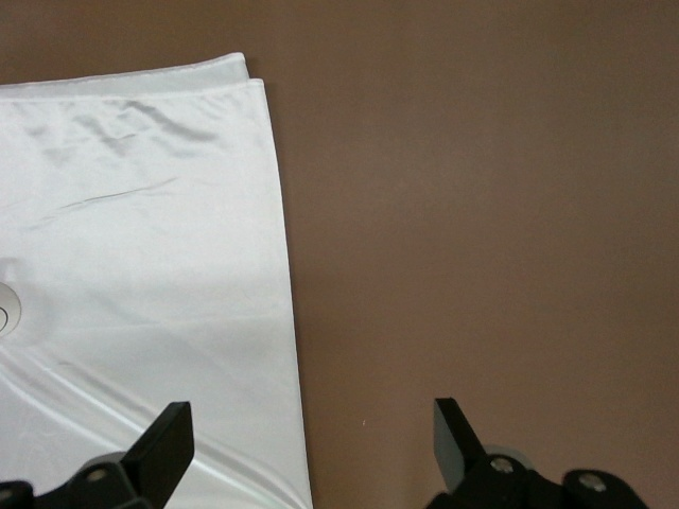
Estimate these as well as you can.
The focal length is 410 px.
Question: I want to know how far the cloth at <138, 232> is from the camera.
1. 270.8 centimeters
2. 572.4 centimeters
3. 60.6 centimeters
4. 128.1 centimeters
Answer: 3

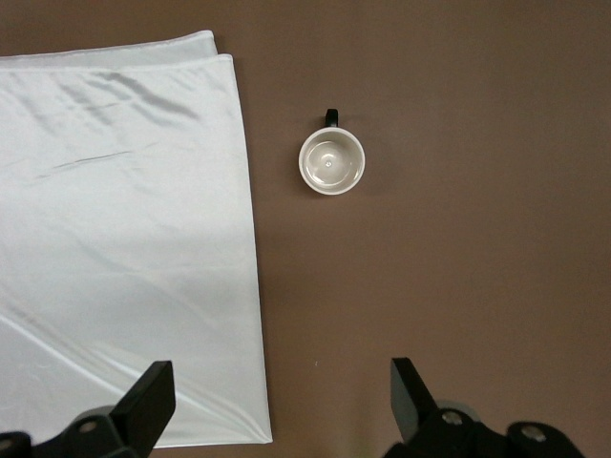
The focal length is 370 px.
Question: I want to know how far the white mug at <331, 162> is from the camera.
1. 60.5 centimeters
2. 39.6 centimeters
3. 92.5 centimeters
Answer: 1

